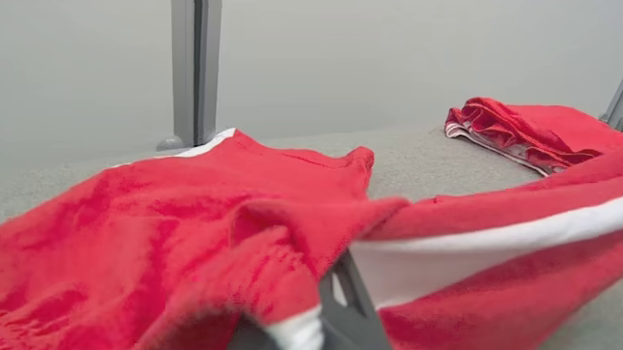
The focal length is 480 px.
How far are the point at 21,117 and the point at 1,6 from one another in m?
0.13

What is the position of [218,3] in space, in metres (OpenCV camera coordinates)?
(-0.124, -0.227, 0.652)

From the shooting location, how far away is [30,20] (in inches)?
21.92

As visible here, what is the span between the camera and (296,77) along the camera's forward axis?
0.76 m

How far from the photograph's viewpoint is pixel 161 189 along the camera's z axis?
30.7cm

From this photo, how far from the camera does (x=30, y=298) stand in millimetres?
196

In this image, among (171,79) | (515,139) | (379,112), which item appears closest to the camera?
(515,139)

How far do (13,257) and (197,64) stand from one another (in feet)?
1.68

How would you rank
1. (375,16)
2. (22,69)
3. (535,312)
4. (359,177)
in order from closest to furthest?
(535,312)
(359,177)
(22,69)
(375,16)

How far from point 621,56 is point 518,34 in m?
0.41

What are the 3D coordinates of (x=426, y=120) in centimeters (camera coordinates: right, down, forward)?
(22.6, -10.7, 94.4)

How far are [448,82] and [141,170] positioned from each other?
73.2 centimetres

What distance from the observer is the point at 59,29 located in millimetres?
575

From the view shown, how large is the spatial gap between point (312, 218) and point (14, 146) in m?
0.64

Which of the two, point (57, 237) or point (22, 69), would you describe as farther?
point (22, 69)

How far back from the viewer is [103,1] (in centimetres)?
58.4

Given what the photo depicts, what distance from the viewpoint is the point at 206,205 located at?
29.1 cm

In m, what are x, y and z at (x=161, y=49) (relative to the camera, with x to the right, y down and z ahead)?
(-0.198, -0.164, 0.642)

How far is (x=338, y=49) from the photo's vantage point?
0.77 meters

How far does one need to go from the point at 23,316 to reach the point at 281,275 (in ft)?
0.49

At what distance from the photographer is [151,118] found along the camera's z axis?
679 millimetres

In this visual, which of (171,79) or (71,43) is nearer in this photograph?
(71,43)
